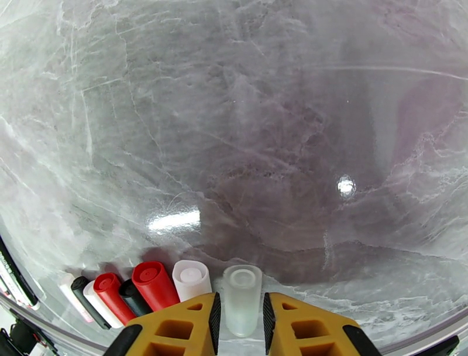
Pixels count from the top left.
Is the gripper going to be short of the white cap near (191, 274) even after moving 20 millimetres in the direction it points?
no
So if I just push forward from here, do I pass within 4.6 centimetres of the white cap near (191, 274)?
yes
